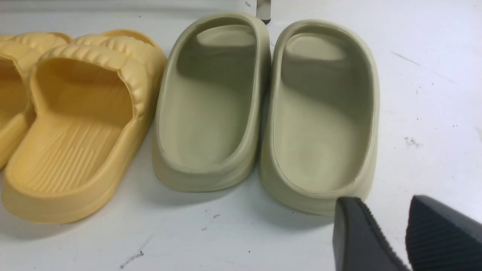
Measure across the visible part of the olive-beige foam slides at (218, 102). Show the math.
Real size: about 9.1 cm
Endpoints: (159, 94), (259, 109)
Apparent size = sqrt((259 - 159)^2 + (109 - 94)^2) = 101 px
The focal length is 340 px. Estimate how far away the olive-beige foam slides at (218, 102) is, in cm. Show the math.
Depth = focal length * real size / apparent size = 340 * 9.1 / 101 = 30.6 cm
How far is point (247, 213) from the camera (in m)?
0.283
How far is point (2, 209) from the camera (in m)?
0.295
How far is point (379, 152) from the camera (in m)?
0.310
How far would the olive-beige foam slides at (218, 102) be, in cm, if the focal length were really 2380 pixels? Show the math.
Depth = focal length * real size / apparent size = 2380 * 9.1 / 101 = 214.4 cm
